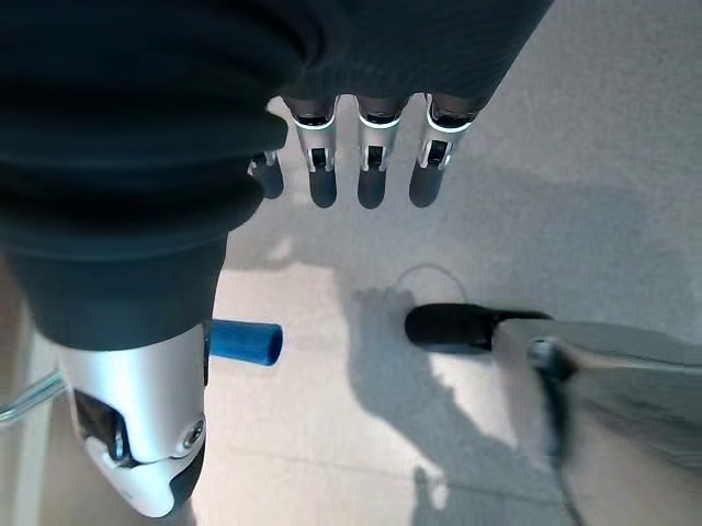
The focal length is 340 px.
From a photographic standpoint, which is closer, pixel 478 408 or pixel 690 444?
pixel 690 444

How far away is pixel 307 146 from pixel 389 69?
88 millimetres

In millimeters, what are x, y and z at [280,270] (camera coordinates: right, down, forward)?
(-83, -15, 522)

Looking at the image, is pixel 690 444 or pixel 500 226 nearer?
pixel 690 444

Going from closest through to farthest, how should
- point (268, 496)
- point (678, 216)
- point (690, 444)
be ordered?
1. point (690, 444)
2. point (678, 216)
3. point (268, 496)

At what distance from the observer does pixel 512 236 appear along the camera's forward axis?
1.602 feet

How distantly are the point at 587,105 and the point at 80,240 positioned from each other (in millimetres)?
609

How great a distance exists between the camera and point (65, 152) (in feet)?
0.135

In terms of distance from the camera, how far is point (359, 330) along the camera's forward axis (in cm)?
52.4

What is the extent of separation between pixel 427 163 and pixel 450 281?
0.367 metres

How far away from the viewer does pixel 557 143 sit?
47.4 cm

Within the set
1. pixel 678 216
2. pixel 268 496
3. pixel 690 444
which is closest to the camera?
pixel 690 444

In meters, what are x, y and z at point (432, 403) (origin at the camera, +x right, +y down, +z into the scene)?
(0.144, 0.183, 0.513)

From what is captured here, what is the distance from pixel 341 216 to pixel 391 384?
262 millimetres

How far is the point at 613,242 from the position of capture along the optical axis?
18.23 inches

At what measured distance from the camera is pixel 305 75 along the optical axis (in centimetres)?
8.2

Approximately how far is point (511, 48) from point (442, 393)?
495 mm

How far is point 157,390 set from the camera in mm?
70

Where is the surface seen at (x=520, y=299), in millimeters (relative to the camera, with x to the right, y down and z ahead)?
(260, 27, 487)

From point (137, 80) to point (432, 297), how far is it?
19.61 inches

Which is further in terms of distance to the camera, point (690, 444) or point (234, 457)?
point (234, 457)

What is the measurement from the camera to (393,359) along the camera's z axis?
0.521 metres

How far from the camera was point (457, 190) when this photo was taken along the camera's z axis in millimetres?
499
